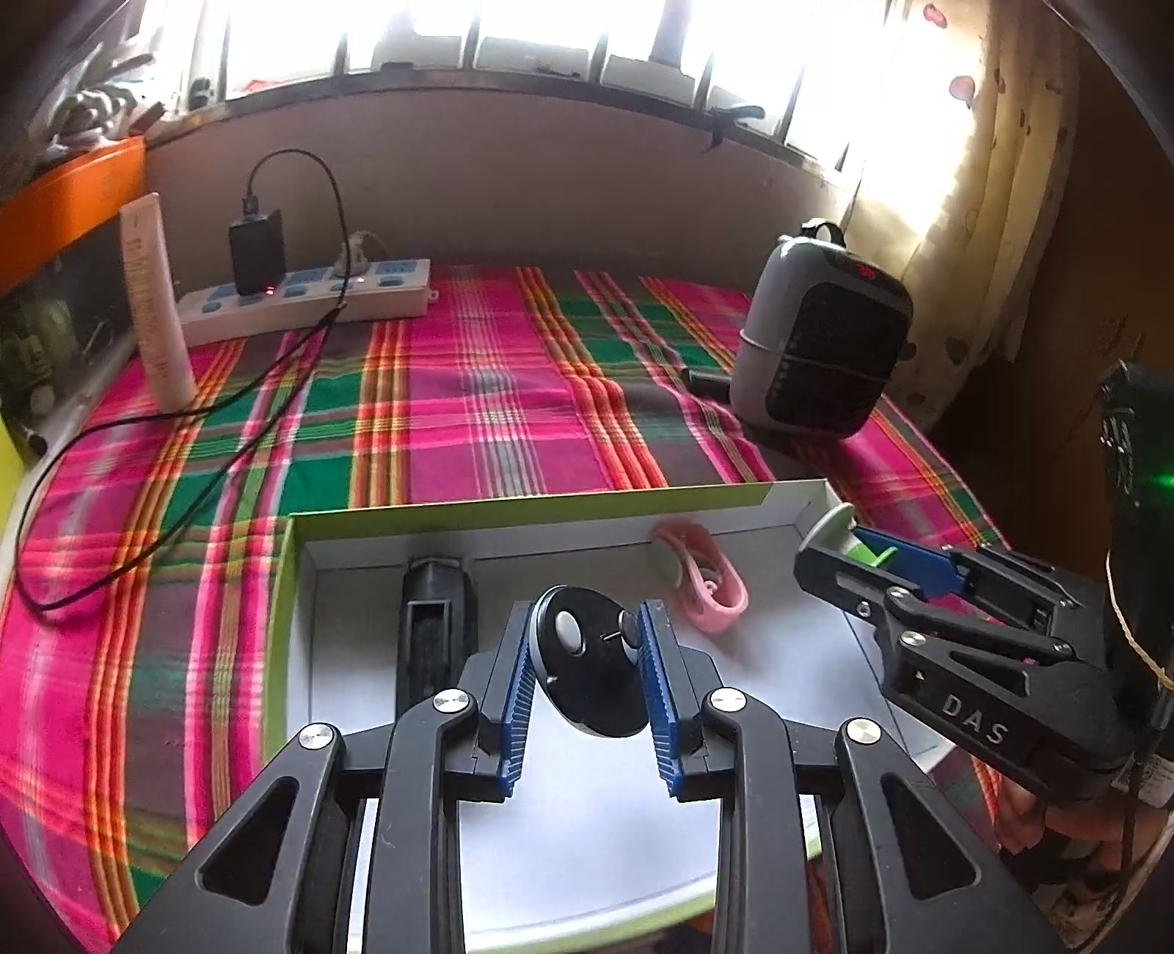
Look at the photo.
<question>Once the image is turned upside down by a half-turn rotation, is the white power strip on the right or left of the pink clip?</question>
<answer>right</answer>
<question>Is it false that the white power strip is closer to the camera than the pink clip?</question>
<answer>yes</answer>
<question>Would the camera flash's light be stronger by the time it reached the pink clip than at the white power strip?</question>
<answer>yes</answer>
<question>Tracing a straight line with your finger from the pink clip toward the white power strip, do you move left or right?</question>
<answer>left</answer>
